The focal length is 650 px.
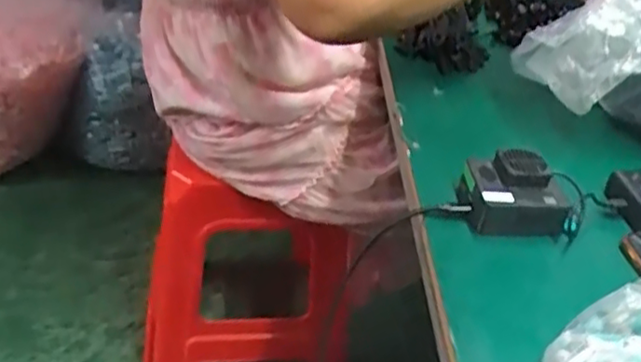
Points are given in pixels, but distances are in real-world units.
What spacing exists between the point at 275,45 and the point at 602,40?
40.0 centimetres

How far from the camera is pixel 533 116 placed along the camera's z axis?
80.3 centimetres

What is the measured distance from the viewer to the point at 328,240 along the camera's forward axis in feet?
3.308

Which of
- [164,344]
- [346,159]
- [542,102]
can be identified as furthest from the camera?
[164,344]

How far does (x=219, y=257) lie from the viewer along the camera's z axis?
146.6cm

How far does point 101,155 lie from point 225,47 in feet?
3.588

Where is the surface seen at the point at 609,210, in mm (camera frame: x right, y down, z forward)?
(257, 26, 580)

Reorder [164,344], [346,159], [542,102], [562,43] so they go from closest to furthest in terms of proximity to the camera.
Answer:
1. [562,43]
2. [542,102]
3. [346,159]
4. [164,344]

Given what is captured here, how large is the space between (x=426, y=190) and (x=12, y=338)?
1.003 metres

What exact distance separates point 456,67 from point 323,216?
302 millimetres

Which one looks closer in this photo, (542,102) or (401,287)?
(542,102)

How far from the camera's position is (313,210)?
0.948 m

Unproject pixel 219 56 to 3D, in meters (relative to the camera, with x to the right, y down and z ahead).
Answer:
(-0.124, -0.153, 0.802)

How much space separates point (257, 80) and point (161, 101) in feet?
0.466

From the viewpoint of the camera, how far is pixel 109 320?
1.399 m

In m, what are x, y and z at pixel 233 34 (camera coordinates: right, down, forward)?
(-0.104, -0.175, 0.781)

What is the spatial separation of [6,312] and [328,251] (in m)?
0.809

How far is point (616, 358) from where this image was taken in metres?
0.375

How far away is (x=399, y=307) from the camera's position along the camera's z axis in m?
1.222

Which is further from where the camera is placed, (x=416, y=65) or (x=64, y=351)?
(x=64, y=351)

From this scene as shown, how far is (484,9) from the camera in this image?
920mm

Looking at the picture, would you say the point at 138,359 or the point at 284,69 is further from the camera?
the point at 138,359

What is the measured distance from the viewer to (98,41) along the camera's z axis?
1.595 metres
